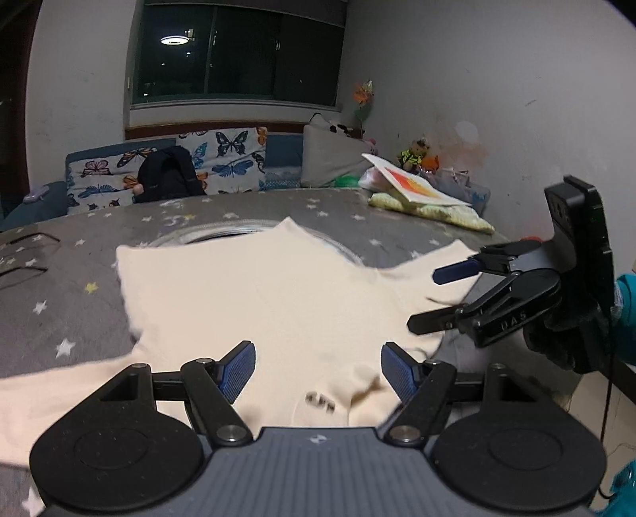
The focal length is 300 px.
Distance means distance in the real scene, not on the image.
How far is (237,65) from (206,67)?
0.289m

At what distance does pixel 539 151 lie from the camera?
1.218 metres

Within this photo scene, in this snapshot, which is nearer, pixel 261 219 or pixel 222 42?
pixel 261 219

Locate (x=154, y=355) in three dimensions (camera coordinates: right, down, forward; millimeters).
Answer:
(-129, 63, 200)

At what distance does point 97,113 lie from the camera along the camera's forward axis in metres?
1.278

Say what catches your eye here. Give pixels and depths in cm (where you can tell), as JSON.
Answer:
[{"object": "orange-printed card", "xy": [421, 191]}, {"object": "black backpack", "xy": [171, 175], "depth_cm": 128.1}, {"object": "cream sweater", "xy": [258, 294], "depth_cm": 30.3}, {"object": "grey star-patterned table", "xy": [48, 286]}]

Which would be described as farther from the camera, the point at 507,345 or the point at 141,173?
the point at 141,173

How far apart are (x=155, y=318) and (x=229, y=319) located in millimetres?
70

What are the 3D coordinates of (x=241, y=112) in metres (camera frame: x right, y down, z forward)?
(-0.675, -1.398, 2.225)

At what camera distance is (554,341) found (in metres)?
0.186

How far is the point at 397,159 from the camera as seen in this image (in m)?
2.102

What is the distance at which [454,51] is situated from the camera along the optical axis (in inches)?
57.90

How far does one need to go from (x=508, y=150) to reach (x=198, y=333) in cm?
187.2

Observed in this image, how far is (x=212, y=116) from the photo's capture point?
2111mm

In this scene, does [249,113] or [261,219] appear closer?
[261,219]

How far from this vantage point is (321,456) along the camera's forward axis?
0.053m

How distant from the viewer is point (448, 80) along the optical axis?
5.252 ft

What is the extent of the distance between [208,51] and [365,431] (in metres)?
2.895
